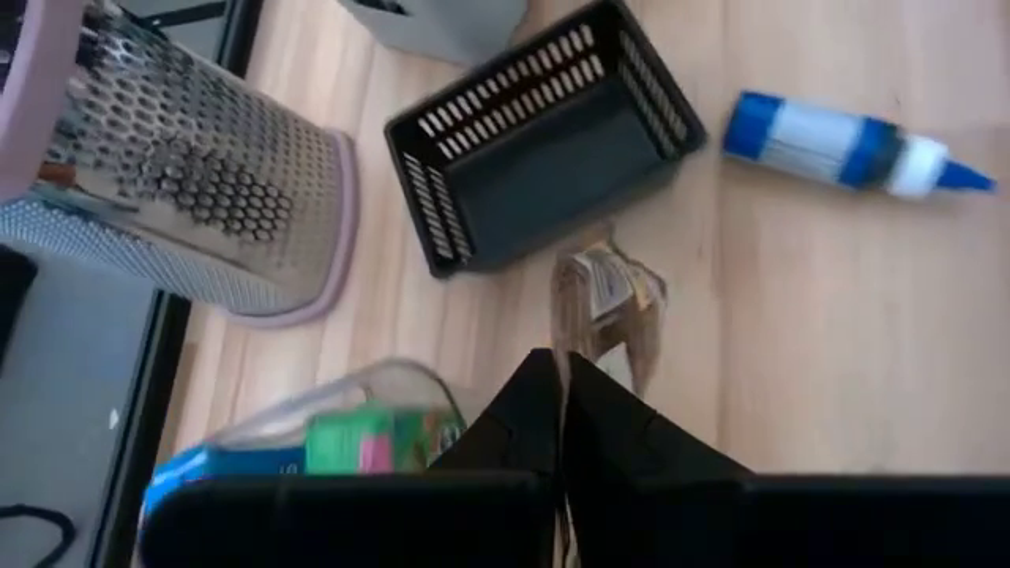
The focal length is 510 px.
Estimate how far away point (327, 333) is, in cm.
35.3
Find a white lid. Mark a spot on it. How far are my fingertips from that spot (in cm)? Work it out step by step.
Where the fingertips would meet: pixel (556, 377), depth ≈ 11.0 cm
White lid: pixel (923, 156), depth ≈ 23.4 cm
Forward = object depth − fingertip depth = 23.4 − 11.0 = 12.4 cm
Right of the fingertips ≈ 18.2 cm
Down from the fingertips ≈ -8.0 cm
Straight-line distance = √(forward² + right² + down²) = √(12.4² + 18.2² + (-8.0)²) = 23.4 cm
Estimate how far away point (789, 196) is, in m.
0.277
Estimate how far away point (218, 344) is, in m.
0.383
